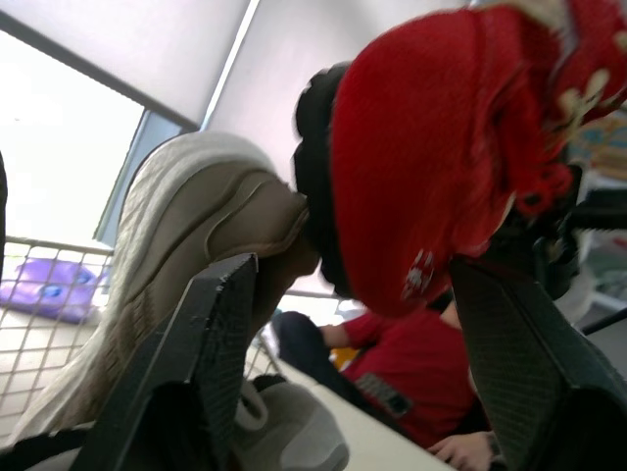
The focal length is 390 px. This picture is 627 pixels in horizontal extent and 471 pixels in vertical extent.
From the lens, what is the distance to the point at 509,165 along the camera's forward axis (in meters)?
0.101

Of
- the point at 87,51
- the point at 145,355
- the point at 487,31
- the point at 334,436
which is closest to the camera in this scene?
the point at 145,355

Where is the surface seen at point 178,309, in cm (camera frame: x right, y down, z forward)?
(-2.5, 1.3, 7.1)

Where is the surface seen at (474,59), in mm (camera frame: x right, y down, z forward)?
(36, -41, 86)

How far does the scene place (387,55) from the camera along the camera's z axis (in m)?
0.086

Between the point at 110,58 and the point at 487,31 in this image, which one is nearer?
the point at 487,31

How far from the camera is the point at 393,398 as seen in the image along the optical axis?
94.5 centimetres

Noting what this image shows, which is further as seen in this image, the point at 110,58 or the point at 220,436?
the point at 110,58

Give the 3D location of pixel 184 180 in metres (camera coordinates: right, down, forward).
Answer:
(-0.056, -0.025, 0.167)

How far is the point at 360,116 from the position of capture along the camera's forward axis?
0.085m

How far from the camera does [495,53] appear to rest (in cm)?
8.9

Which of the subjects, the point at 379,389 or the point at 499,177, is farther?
the point at 379,389

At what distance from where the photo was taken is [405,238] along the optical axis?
9.4cm

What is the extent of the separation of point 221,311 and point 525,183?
8.5 cm

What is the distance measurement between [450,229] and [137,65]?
1.011 metres

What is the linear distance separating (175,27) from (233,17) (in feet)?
0.510

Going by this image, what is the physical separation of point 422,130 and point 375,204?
0.76 inches

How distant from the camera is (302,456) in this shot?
0.179 metres

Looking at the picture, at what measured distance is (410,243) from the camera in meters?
0.096

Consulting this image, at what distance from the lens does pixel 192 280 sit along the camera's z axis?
0.260 ft

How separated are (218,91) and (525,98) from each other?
1.034 meters

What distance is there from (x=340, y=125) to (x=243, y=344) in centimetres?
5.4

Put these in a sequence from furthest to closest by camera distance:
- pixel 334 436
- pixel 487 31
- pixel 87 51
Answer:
pixel 87 51 > pixel 334 436 > pixel 487 31
